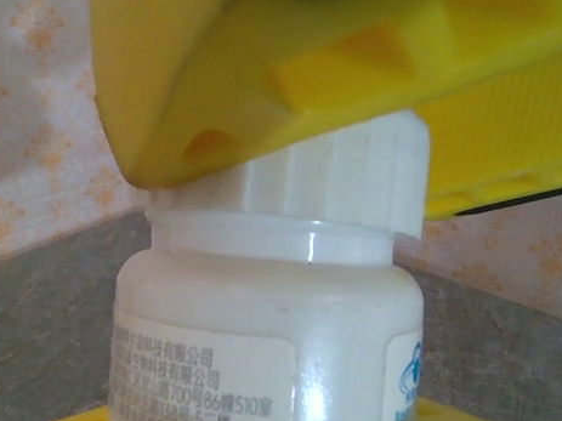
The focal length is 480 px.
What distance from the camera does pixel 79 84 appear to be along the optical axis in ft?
1.701

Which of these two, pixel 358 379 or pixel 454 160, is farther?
pixel 454 160

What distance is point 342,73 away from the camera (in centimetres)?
4.5

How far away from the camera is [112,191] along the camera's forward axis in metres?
0.600

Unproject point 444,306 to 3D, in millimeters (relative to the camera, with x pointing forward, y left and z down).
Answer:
(497, -168, 99)

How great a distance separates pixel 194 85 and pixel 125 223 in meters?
0.572

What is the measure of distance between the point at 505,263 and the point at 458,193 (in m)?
0.567

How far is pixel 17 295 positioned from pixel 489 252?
20.90 inches

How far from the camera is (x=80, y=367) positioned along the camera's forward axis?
1.119 ft

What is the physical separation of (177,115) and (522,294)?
0.639 m

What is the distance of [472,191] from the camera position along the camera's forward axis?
8.7 centimetres

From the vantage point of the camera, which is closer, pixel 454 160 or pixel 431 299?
pixel 454 160

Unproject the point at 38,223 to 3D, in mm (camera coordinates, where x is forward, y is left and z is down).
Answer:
(512, 270, 14)

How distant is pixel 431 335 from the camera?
1.453 feet

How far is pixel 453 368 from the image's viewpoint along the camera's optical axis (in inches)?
15.84

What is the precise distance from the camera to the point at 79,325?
385 millimetres

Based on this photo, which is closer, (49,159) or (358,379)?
(358,379)
